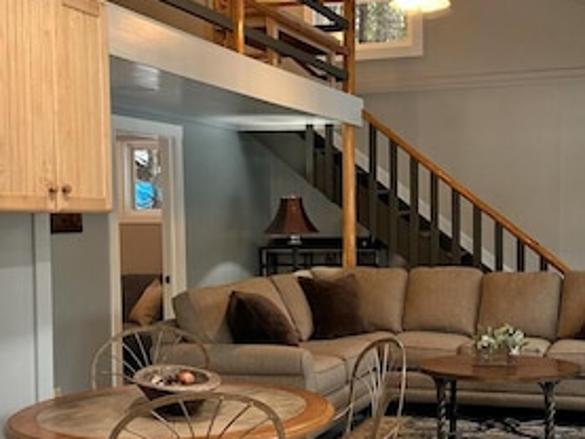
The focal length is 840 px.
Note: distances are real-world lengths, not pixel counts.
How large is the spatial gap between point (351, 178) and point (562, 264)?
6.12 feet

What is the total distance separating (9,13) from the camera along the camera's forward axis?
267 cm

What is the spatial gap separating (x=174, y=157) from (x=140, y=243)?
4.33 feet

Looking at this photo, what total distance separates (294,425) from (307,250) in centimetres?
532

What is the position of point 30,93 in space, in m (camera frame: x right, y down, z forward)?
(-0.81, -0.39, 2.73)

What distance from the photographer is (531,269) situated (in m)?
7.06

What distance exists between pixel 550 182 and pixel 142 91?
3.84 meters

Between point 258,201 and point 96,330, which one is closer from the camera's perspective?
point 96,330

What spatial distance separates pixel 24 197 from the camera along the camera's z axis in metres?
2.68

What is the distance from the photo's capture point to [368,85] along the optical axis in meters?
7.85

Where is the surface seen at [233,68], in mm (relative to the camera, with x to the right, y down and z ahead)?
(-328, -855, 4912)

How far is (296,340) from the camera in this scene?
4937 millimetres

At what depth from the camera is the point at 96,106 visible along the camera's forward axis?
3026 millimetres

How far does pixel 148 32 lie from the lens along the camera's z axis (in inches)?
156

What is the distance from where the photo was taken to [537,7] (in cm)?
720

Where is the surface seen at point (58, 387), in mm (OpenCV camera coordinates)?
(-1595, 1156, 5805)

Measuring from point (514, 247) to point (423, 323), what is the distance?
5.02 feet

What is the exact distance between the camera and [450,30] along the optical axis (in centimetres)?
752

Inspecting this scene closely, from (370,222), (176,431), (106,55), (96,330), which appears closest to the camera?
(176,431)

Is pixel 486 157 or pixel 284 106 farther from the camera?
pixel 486 157

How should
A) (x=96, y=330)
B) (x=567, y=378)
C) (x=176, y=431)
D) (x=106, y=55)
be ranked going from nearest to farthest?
1. (x=176, y=431)
2. (x=106, y=55)
3. (x=567, y=378)
4. (x=96, y=330)

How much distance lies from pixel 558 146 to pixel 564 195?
1.39 ft
